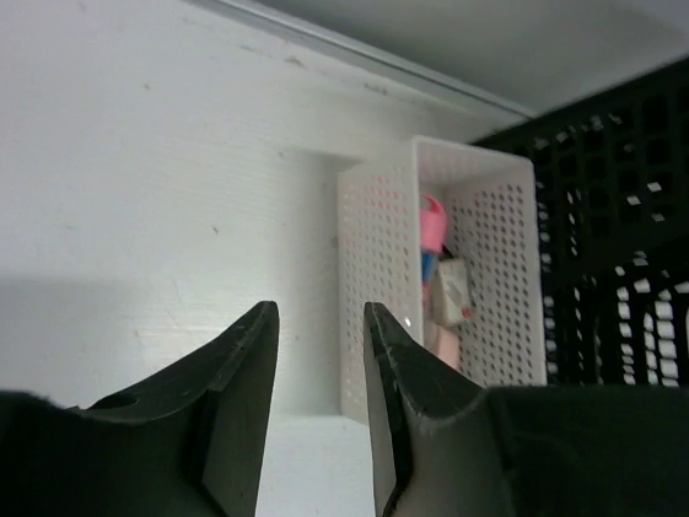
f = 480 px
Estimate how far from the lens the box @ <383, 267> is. 33.3 cm.
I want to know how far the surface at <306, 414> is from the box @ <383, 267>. 12.8 cm.
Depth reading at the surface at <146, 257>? 31.4 cm.
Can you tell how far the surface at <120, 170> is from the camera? 31.1 cm.
